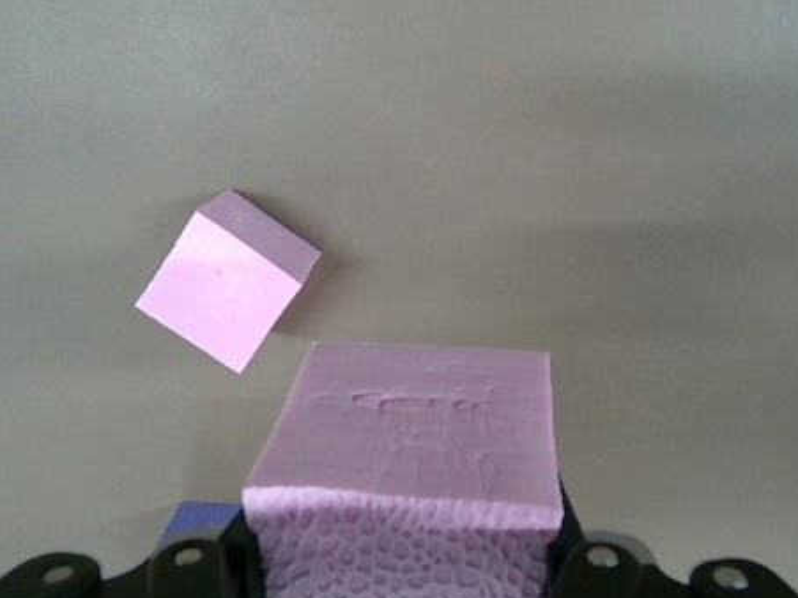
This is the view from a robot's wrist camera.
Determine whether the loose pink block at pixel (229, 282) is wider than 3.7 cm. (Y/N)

Y.

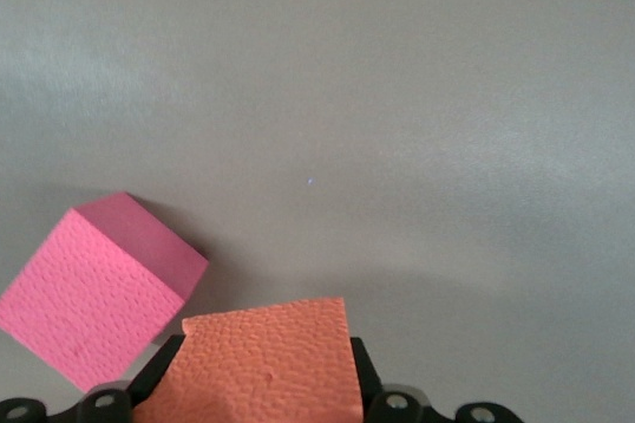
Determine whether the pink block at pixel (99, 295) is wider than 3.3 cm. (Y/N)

Y.

